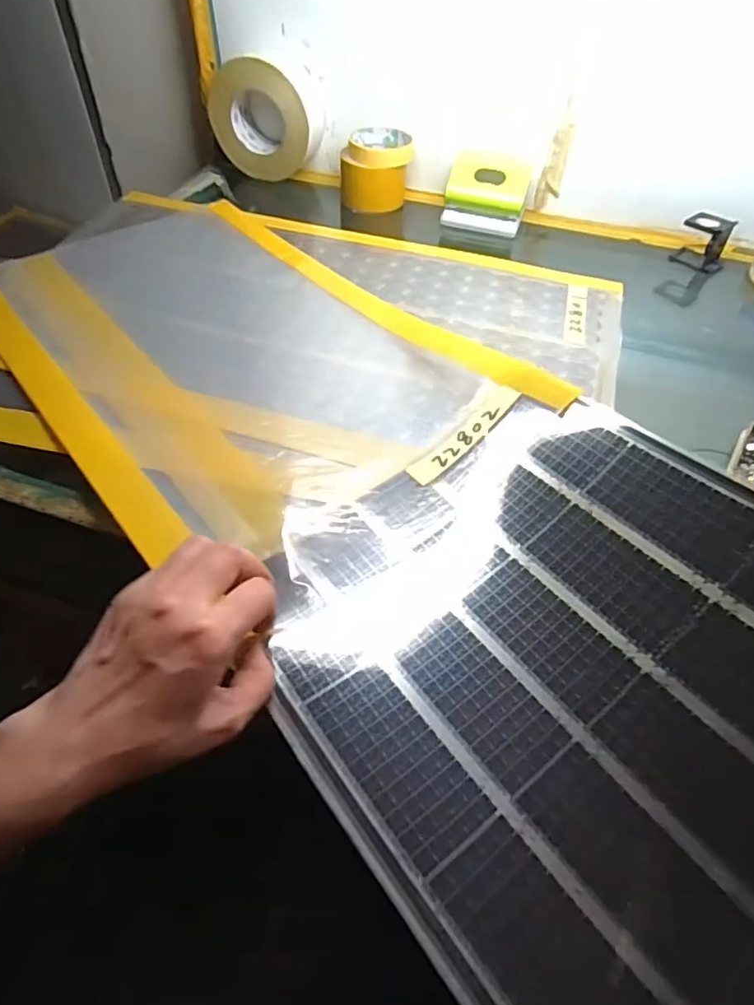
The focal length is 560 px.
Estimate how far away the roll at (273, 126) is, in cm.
75.1
